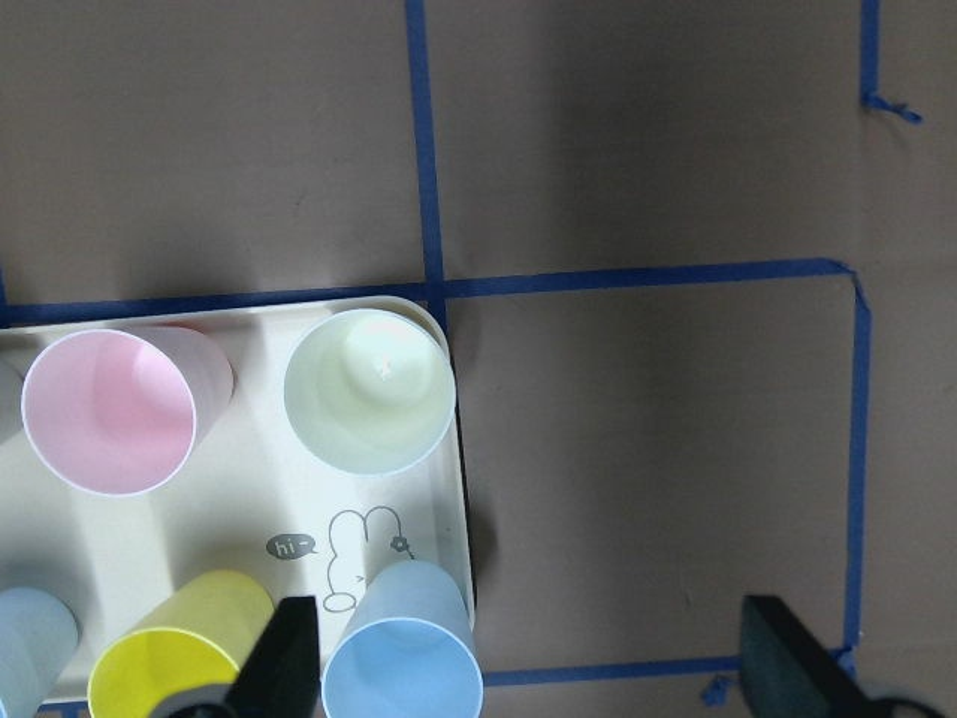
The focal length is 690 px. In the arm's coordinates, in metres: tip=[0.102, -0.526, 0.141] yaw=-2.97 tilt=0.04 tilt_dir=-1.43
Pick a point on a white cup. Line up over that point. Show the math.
White cup: at (370, 382)
Going straight down, the gripper lands at: (508, 440)
Error right in the picture ≈ -0.071 m
Error up in the picture ≈ 0.035 m
Picture right, in the arm's axes = (cos(yaw), sin(yaw)) = (cos(-2.97), sin(-2.97)) = (-0.985, -0.171)
Picture up, in the arm's axes = (-sin(yaw), cos(yaw)) = (0.171, -0.985)
Move = error right · picture right + error up · picture up = -0.071 · (-0.985, -0.171) + 0.035 · (0.171, -0.985) = (0.076, -0.022) m
Target = tip + move = (0.102, -0.526) + (0.076, -0.022) = (0.178, -0.548) m
Length of the move = √(0.076² + (-0.022)²) = 0.079 m
Lined up before the move (within 0.02 m)? 0.079 ≥ 0.02, so no
